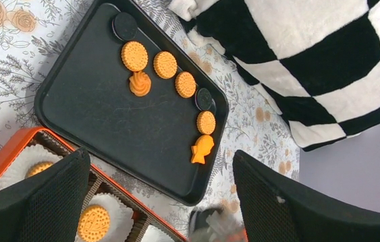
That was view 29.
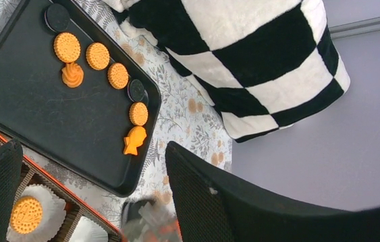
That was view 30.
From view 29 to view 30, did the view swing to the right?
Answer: yes
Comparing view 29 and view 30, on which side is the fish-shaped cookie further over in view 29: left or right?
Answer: right
